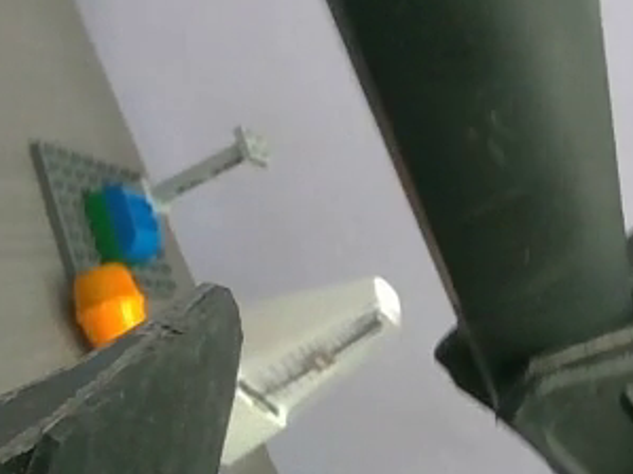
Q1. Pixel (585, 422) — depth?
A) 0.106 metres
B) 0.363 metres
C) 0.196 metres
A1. C) 0.196 metres

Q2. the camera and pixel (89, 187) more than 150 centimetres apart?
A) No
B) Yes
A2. A) No

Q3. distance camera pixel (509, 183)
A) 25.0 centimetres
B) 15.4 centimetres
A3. B) 15.4 centimetres

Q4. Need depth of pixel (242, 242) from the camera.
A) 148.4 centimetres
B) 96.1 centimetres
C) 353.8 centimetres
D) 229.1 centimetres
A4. B) 96.1 centimetres

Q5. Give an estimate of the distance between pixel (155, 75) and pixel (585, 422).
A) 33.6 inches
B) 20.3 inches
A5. A) 33.6 inches

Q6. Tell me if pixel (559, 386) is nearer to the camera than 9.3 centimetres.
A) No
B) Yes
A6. A) No

